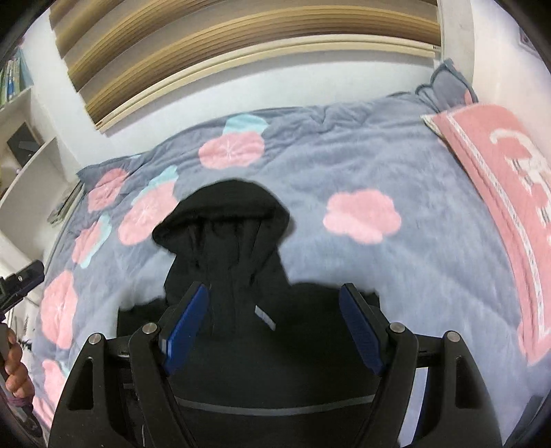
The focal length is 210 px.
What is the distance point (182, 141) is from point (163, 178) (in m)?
0.167

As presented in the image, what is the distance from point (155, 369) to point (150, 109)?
821 mm

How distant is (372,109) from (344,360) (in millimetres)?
641

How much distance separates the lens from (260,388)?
0.729ft

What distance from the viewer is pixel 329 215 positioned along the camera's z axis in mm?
390

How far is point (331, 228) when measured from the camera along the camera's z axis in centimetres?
37.1

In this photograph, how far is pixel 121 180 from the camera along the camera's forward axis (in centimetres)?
67.4

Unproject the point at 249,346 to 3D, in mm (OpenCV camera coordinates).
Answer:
(-35, 165, 264)

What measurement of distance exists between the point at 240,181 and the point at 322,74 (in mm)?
457

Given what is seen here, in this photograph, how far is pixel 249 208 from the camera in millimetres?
355

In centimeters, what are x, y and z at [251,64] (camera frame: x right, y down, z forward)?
(-7.1, -50.3, 50.5)

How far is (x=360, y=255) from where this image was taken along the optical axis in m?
0.328

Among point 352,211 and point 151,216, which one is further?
point 151,216

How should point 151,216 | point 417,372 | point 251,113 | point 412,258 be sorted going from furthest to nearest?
point 251,113, point 151,216, point 412,258, point 417,372

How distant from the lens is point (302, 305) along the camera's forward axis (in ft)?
0.939

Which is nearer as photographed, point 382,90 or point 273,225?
point 273,225

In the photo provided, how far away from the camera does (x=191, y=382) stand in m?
0.239
